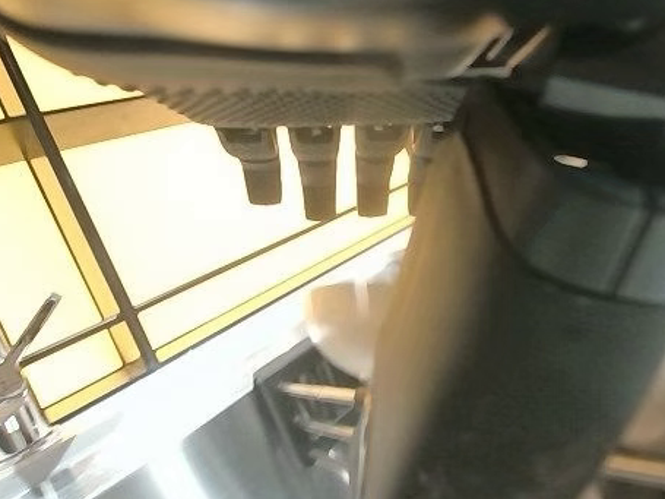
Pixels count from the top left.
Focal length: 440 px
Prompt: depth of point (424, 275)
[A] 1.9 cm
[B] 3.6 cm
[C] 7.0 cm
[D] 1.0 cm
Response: [C] 7.0 cm

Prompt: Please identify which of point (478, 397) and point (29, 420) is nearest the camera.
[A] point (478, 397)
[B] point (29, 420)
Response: [A] point (478, 397)

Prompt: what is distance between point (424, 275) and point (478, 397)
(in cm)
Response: 2.1 cm

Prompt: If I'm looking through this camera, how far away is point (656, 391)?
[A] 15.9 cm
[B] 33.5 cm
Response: [A] 15.9 cm

